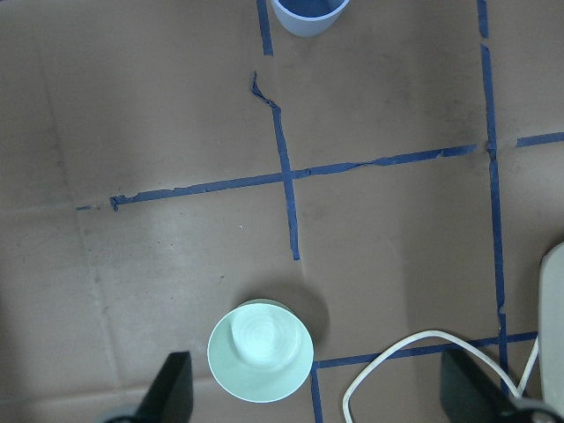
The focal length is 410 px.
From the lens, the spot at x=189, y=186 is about 47.0 cm away.
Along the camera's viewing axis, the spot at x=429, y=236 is 48.0 cm out.
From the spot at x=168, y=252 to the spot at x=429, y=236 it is 30.9 cm.
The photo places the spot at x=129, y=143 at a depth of 46.2 cm.
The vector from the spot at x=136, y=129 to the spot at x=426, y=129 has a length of 32.8 cm.
